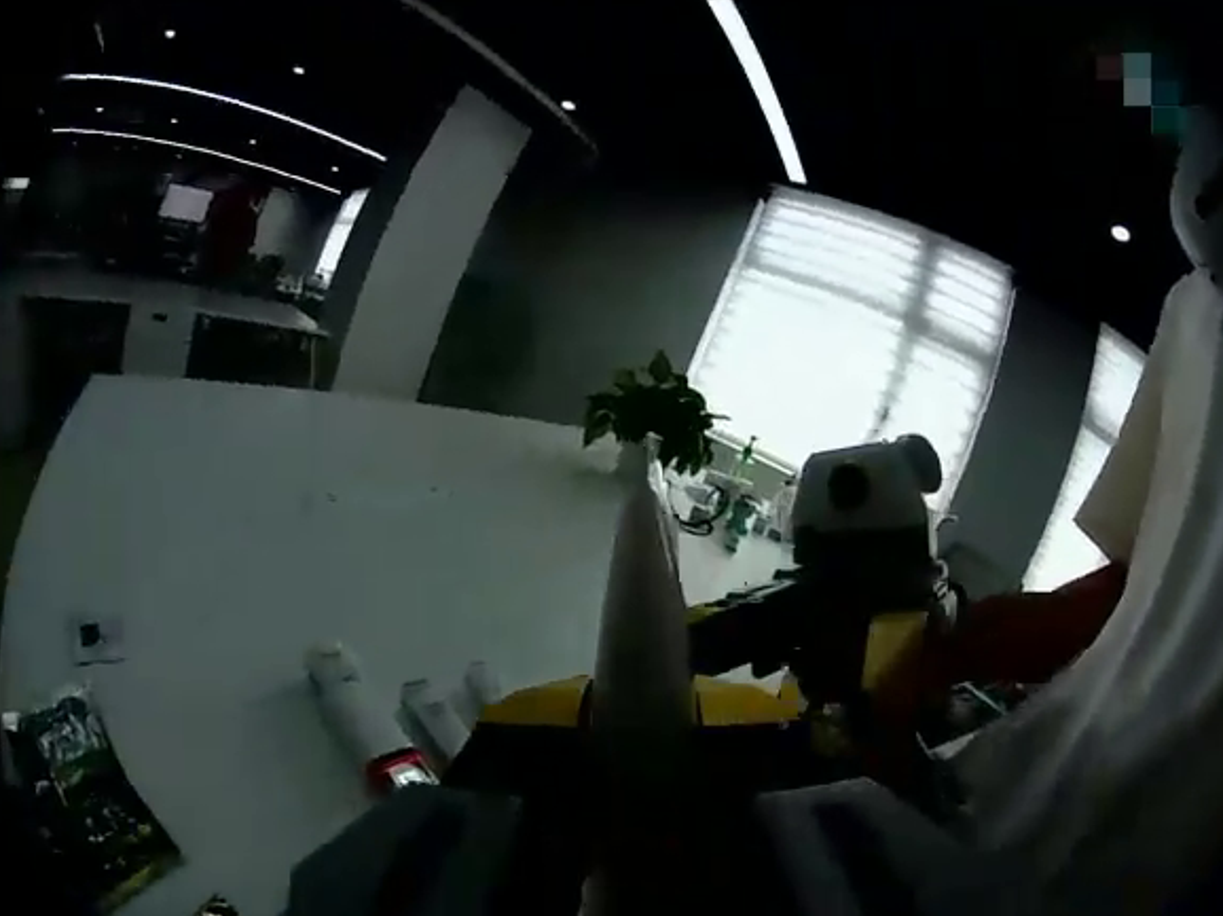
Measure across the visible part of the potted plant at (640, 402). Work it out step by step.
Actual size ≈ 32.2 cm
Opposite edges: (601, 391), (711, 423)
Size in pixels = √((711 - 601)² + (423 - 391)²) = 115 px
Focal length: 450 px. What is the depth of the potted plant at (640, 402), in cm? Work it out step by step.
Depth = focal length × actual size / size in pixels = 450 × 32.2 / 115 = 126.0 cm
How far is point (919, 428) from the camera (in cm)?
212.0
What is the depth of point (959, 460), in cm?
200.9
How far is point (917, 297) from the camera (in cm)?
209.8
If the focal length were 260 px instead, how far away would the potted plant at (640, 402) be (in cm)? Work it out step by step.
Depth = focal length × actual size / size in pixels = 260 × 32.2 / 115 = 72.8 cm
